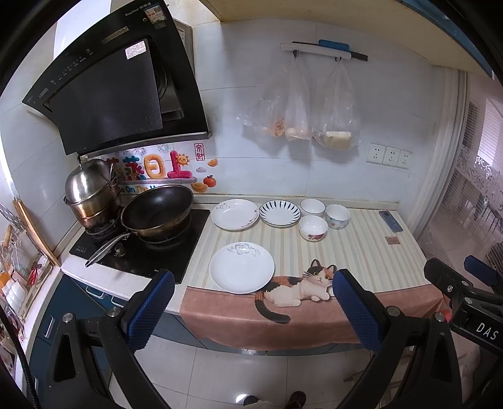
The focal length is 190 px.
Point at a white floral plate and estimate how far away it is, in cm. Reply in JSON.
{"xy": [234, 215], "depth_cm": 87.4}
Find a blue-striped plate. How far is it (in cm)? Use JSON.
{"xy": [280, 213], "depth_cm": 87.3}
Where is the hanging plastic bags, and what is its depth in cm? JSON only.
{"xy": [299, 110], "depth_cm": 57.5}
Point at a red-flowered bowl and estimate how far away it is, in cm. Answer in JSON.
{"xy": [313, 228], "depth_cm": 71.7}
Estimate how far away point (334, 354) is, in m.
0.950
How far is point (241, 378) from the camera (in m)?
0.867
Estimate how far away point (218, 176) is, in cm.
87.9
